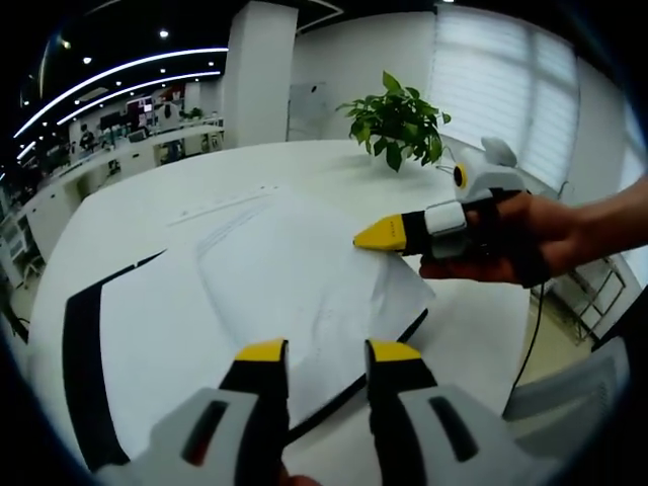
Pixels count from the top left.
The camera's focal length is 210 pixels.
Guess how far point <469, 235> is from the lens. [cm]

15.2cm

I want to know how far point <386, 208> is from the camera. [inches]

18.6in

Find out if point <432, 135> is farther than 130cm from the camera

Nope

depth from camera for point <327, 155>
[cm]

85.1cm

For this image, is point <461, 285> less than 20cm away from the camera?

Nope

